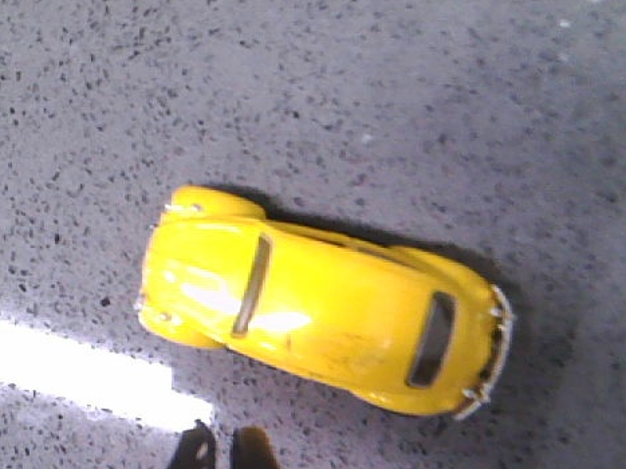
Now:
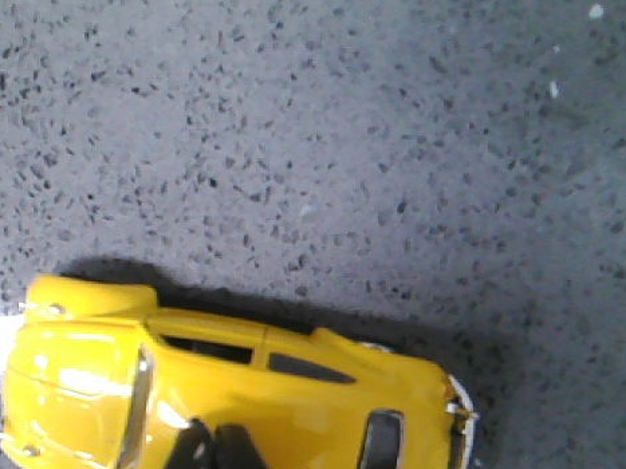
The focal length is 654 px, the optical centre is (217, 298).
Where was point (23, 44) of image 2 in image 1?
[160, 7]
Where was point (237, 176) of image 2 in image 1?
[315, 110]
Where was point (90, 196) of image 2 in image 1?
[200, 122]
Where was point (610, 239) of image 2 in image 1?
[605, 171]
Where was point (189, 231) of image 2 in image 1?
[275, 151]
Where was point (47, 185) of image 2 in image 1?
[168, 112]
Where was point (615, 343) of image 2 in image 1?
[606, 251]
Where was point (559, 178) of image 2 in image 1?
[565, 122]
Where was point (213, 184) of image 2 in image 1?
[296, 116]
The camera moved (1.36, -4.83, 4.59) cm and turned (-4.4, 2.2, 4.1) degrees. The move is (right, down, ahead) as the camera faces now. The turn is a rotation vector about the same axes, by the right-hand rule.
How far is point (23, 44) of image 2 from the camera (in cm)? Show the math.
Same point in image 1: (160, 7)
Lens distortion: small
Without the rotation = (160, 7) rotated by (4.4, -2.2, -4.1) degrees = (108, -51)
Shift in y = -51 − 44 = -95 px
Pixels from centre = -51 − 298 = -349 px
Depth = (focal length × move down − pixels from centre × move ahead) ÷ shift = (654 × (-4.83) − (-349) × 4.59) ÷ (-95) = (-3158.82 − (-1601.91)) ÷ (-95) = -1556.91 ÷ (-95) = 16.4 cm
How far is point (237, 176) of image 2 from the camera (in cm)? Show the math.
Same point in image 1: (315, 110)
Lens distortion: small
Without the rotation = (315, 110) rotated by (4.4, -2.2, -4.1) degrees = (276, 50)
Shift in y = 50 − 176 = -126 px
Pixels from centre = 50 − 298 = -248 px
Depth = (focal length × move down − pixels from centre × move ahead) ÷ shift = (654 × (-4.83) − (-248) × 4.59) ÷ (-126) = (-3158.82 − (-1138.32)) ÷ (-126) = -2020.5 ÷ (-126) = 16.0 cm
